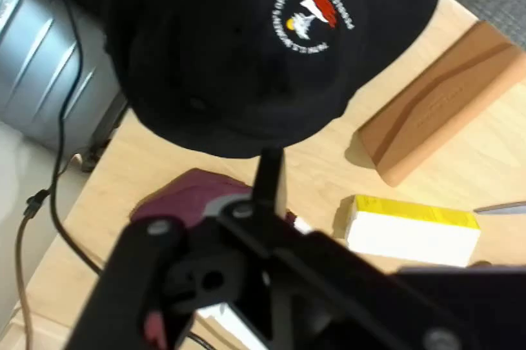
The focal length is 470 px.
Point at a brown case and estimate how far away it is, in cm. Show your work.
Position in the image: (483, 64)
Edge pixels: (371, 159), (510, 41)
Size in pixels = sqrt((510 - 371)^2 + (159 - 41)^2) = 182 px
Physical size: about 15.8 cm
Distance = focal length * physical size / size in pixels = 470 * 15.8 / 182 = 40.8 cm
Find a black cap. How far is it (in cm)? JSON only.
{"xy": [263, 19], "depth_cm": 34.3}
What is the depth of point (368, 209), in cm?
48.6
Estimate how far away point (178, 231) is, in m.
0.106
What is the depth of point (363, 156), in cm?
48.7
